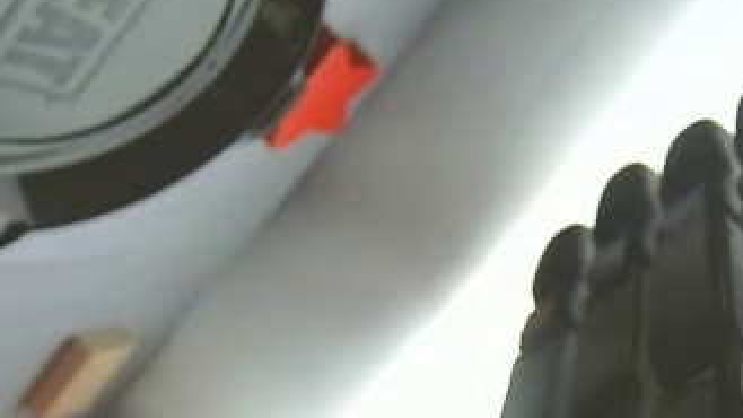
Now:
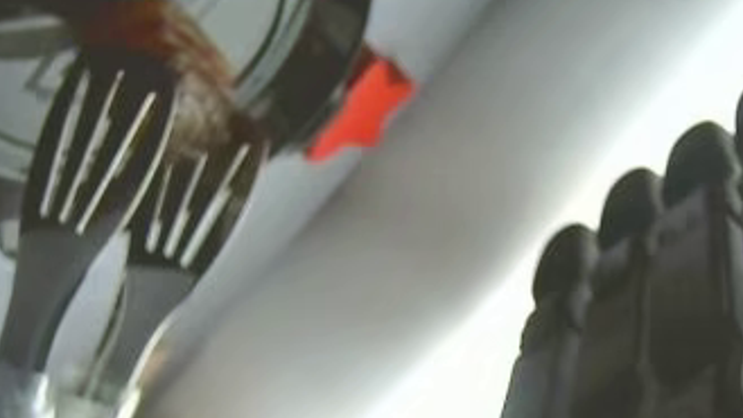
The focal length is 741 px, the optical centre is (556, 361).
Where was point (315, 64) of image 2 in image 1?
[272, 47]
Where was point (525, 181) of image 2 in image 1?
[495, 168]
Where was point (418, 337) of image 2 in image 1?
[390, 329]
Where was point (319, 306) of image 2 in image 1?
[288, 298]
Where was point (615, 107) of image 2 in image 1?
[586, 91]
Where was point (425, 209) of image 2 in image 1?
[395, 197]
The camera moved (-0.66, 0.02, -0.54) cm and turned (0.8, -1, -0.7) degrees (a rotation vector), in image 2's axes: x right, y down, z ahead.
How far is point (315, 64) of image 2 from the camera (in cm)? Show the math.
Match in image 1: (272, 47)
Lens distortion: small
With the camera's turn undone = (272, 47) rotated by (-0.8, 1, 0.7) degrees = (292, 58)
Shift in x = 292 − 315 = -23 px
Pixels from centre = 292 − 556 = -264 px
Depth = (focal length × move right − pixels from centre × move ahead) ÷ shift = (741 × (-0.66) − (-264) × (-0.54)) ÷ (-23) = (-489.06 − 142.56) ÷ (-23) = -631.62 ÷ (-23) = 27.5 cm
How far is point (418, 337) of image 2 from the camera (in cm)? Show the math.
Match in image 1: (390, 329)
Lens distortion: small
With the camera's turn undone = (390, 329) rotated by (-0.8, 1, 0.7) degrees = (404, 338)
Shift in x = 404 − 418 = -14 px
Pixels from centre = 404 − 556 = -152 px
Depth = (focal length × move right − pixels from centre × move ahead) ÷ shift = (741 × (-0.66) − (-152) × (-0.54)) ÷ (-14) = (-489.06 − 82.08) ÷ (-14) = -571.14 ÷ (-14) = 40.8 cm
